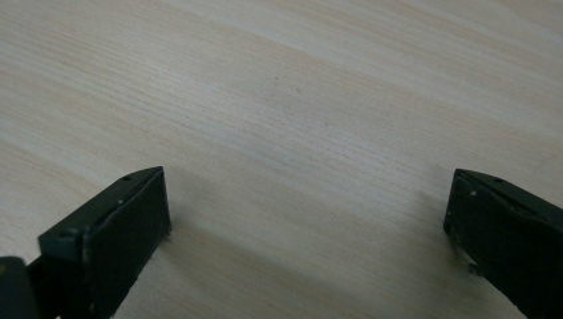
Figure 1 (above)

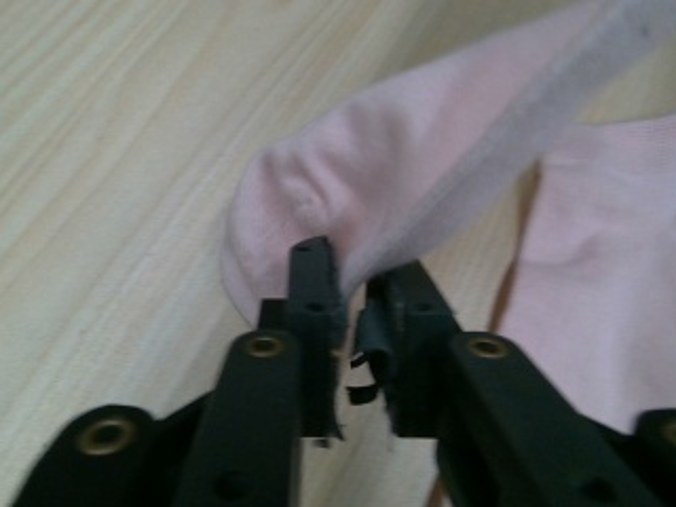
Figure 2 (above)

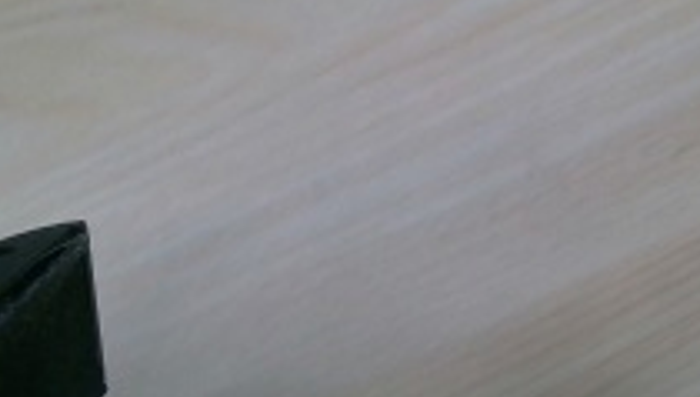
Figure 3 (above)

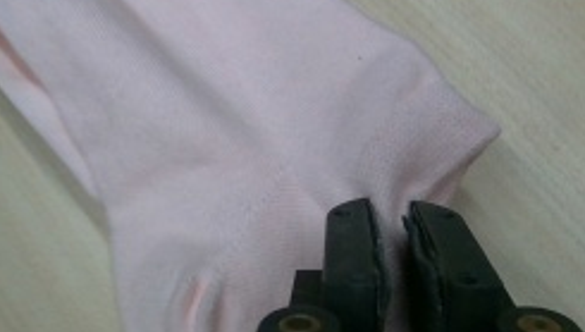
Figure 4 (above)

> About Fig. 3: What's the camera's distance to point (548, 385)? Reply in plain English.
The z-distance from the camera to point (548, 385) is 12.2cm.
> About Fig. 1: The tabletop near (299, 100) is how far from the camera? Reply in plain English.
Relative to the camera, the tabletop near (299, 100) sits at a depth of 11.9cm.
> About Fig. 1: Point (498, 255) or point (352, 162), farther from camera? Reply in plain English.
Depth comparison of point (498, 255) and point (352, 162): the farther is point (352, 162).
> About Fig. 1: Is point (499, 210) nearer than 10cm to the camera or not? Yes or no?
Yes.
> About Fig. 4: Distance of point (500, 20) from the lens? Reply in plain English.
From the lens, point (500, 20) is about 13.9cm away.
